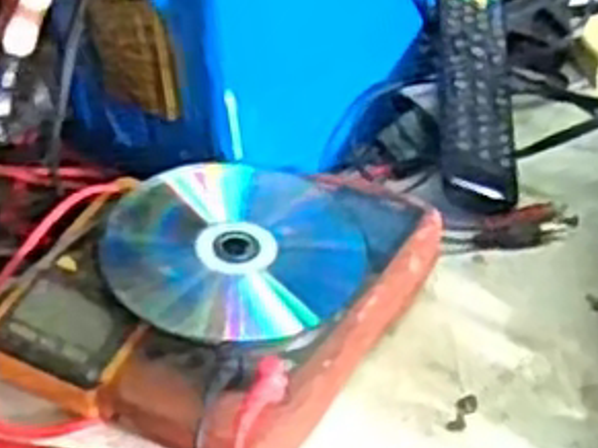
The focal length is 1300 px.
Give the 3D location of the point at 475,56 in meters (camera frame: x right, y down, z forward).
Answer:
(0.096, -0.091, 0.702)

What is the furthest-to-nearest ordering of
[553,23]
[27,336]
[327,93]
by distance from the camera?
[553,23] > [327,93] > [27,336]

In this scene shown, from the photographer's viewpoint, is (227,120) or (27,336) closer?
(27,336)

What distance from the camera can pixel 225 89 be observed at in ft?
1.98

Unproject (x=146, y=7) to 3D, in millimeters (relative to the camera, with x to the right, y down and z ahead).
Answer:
(-69, -99, 599)

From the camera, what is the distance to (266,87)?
0.63 metres

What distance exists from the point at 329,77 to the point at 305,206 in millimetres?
94

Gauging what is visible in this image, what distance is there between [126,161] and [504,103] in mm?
201

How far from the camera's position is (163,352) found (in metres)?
0.55

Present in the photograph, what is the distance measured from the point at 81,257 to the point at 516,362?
0.658 ft

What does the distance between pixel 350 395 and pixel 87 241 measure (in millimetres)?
136

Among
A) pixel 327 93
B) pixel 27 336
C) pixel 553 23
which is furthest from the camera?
pixel 553 23

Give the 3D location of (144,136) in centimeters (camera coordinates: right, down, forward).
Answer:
(-7.7, -4.4, 65.9)

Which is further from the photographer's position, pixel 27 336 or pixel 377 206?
pixel 377 206

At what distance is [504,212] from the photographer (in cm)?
64.3

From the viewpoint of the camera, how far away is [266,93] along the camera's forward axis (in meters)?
0.63

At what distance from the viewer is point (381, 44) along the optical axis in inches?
27.30

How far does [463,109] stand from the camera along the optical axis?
66.9 centimetres

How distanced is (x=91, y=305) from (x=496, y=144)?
0.745 ft

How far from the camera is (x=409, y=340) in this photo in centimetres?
59.9

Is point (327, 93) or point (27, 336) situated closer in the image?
point (27, 336)

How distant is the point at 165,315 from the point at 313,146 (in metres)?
0.12

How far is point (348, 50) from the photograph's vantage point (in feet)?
2.22
